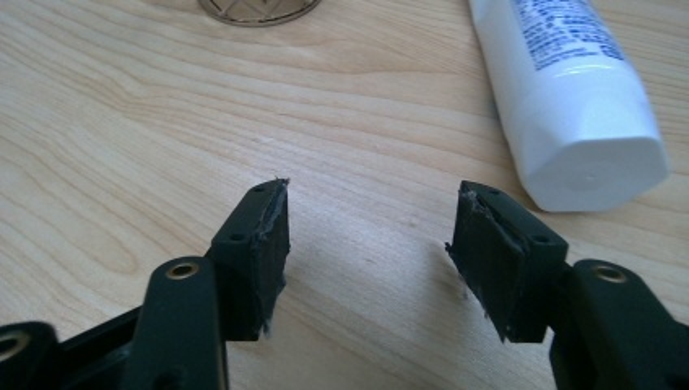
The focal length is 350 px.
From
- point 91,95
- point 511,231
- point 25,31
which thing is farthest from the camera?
point 25,31

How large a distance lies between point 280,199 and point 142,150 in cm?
8.1

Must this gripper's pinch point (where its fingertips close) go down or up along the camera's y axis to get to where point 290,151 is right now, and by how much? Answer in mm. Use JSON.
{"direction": "up", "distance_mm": 23}

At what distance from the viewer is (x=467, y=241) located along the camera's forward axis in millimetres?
90

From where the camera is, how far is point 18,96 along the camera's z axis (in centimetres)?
15.4

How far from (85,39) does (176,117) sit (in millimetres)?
79

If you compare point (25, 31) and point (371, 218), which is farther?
point (25, 31)

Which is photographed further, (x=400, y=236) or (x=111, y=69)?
(x=111, y=69)

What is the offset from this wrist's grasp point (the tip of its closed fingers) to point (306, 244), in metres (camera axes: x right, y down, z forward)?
(-0.021, 0.010, 0.004)

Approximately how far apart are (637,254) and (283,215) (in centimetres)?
11.4

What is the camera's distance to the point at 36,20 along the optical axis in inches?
7.15

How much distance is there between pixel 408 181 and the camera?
0.422ft

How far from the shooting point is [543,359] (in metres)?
0.098

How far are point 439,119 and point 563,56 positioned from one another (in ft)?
0.157

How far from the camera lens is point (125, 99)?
152 mm

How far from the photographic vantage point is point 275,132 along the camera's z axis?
5.56 inches

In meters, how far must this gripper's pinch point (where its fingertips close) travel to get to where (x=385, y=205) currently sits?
0.013

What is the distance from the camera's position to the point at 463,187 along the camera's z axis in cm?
9.3

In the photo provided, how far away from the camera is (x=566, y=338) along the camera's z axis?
6.5cm

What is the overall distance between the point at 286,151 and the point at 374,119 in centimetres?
3.8

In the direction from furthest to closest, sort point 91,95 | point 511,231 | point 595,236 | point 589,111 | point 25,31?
point 25,31 > point 91,95 > point 595,236 > point 589,111 > point 511,231

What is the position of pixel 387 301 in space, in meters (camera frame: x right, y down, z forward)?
(0.013, 0.032, 0.107)

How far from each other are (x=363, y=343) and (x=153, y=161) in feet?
0.334

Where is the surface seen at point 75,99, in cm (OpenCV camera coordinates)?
(-11.7, -4.1, 15.2)

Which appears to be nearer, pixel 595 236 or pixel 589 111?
pixel 589 111

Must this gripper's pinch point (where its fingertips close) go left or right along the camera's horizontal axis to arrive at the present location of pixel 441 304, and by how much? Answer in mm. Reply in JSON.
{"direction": "right", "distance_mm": 20}

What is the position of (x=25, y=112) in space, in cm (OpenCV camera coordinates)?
(-13.5, -3.5, 14.9)
